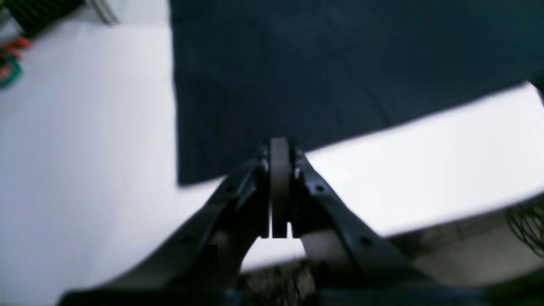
Input: If I'm looking through this camera, how far away is the spot at column 275, row 77? Roughly is fine. Answer in a sentence.
Output: In this image, the depth of the spot at column 275, row 77 is roughly 28cm.
Input: What distance separates the spot at column 39, row 72 from the camera? Roughly is fine. Answer in a sentence.
Output: Looking through the camera, the spot at column 39, row 72 is about 37cm away.
Input: Check if the spot at column 180, row 84 is closer to camera than the spot at column 200, row 173. Yes or no?
Output: No.
Input: How far are the spot at column 275, row 77 and the spot at column 200, row 173 from each other? Roughly is fine. Answer in a sentence.
Output: The estimated distance from the spot at column 200, row 173 to the spot at column 275, row 77 is 15cm.
Input: Tell me how far into the scene the spot at column 114, row 42 sits, measured from the camera. Roughly is fine. Answer in a sentence.
Output: The scene depth at the spot at column 114, row 42 is 37cm.
Input: Work out how far the spot at column 372, row 21 is from the camera's viewpoint. Roughly is fine. Answer in a sentence.
Output: The distance between the lens and the spot at column 372, row 21 is 31cm.
Input: Depth to the spot at column 235, row 127, please. Roughly is fine. Answer in a sentence.
Output: From the viewpoint of this photo, the spot at column 235, row 127 is 25cm away.
